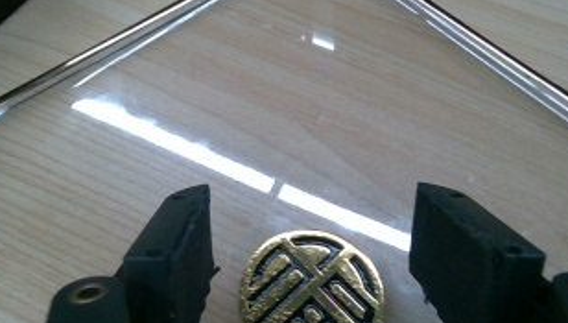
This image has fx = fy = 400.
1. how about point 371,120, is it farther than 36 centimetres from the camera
No.
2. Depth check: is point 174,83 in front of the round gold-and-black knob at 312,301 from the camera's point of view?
No.
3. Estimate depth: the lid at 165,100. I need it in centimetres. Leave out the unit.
14.9
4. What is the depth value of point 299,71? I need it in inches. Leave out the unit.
6.3
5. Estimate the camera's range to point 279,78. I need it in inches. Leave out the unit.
6.2
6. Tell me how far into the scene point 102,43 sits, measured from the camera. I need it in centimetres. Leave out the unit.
16.1
